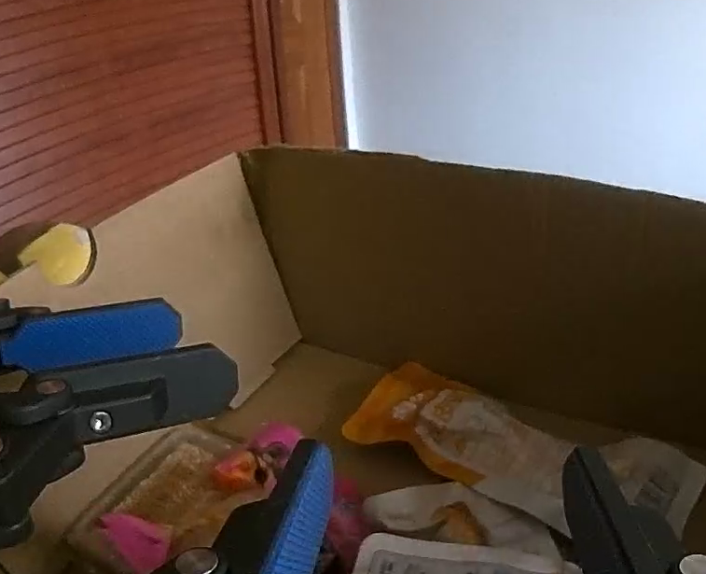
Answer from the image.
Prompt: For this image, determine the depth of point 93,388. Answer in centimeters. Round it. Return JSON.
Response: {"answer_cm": 12}

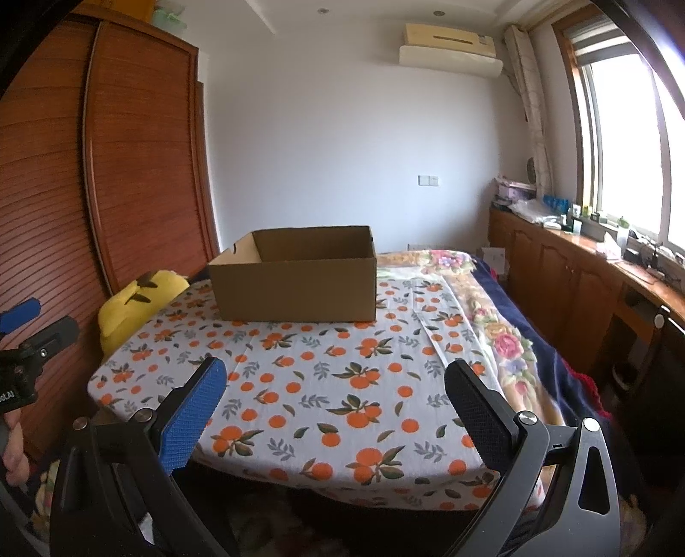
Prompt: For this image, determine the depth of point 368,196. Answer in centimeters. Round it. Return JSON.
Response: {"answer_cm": 211}

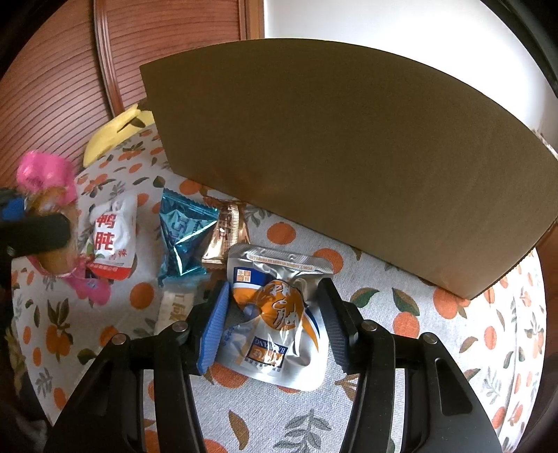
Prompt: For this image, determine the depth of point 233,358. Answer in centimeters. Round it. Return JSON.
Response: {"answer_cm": 9}

